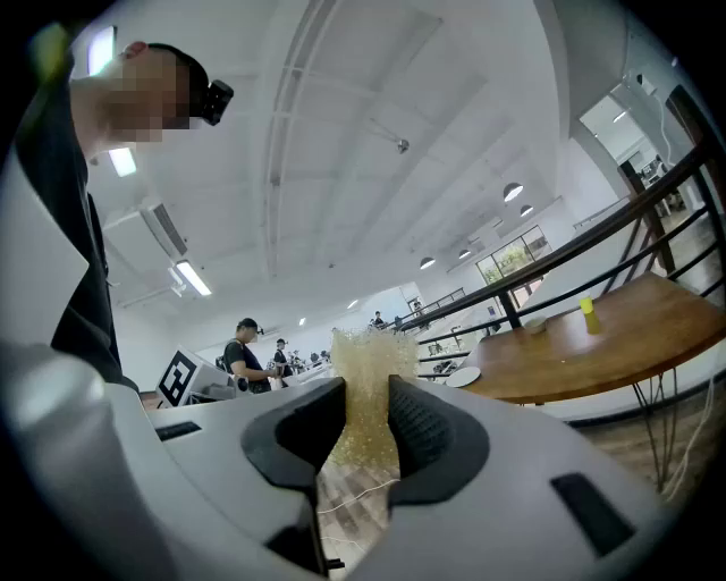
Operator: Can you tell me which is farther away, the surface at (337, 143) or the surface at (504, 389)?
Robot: The surface at (337, 143).
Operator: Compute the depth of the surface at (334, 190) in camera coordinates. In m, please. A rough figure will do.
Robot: Looks like 2.8 m.
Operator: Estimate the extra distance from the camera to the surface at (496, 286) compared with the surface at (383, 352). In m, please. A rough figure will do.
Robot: Around 0.8 m, I think.
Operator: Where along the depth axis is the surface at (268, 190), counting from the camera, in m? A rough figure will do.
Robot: About 2.1 m.
